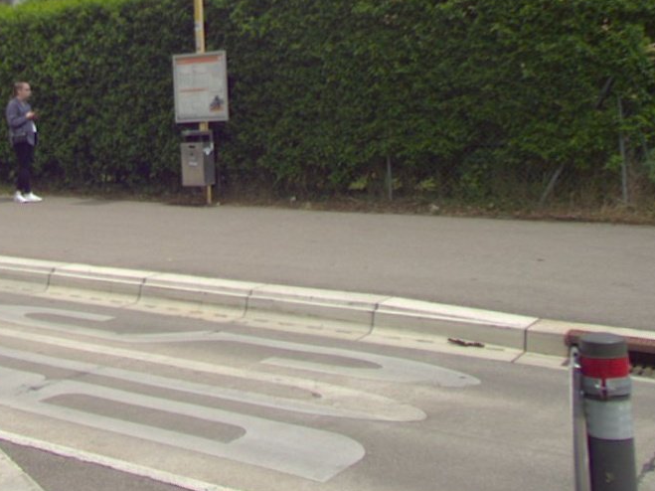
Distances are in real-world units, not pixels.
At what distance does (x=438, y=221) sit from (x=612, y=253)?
2393 mm

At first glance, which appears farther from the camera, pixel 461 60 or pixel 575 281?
pixel 461 60

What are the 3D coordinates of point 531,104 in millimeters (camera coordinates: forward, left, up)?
(11724, -2160, 1524)

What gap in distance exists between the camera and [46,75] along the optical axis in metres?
14.3

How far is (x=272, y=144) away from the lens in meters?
13.1

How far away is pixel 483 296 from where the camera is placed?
7.69 m

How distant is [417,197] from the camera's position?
501 inches

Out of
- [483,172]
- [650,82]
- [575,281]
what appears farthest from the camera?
[483,172]

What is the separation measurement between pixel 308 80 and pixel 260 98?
750 mm

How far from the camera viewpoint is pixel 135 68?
540 inches

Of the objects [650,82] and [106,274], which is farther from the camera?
[650,82]

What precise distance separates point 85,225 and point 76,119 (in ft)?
11.2

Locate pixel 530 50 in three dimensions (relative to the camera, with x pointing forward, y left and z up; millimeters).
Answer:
(11541, -2133, 2081)

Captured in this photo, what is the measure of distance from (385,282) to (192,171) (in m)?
5.39

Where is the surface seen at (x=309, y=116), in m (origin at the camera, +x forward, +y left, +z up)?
(12.82, 0.23, 1.57)

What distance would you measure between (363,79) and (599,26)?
8.50 ft

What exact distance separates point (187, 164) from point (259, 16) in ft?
6.85

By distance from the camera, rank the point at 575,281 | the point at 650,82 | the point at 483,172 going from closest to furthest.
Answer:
the point at 575,281
the point at 650,82
the point at 483,172

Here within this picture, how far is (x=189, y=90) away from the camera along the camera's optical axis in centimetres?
1309

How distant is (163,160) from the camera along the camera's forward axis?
13792mm

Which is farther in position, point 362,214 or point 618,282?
point 362,214

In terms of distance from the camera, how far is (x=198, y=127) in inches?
537

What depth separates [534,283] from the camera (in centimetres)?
820
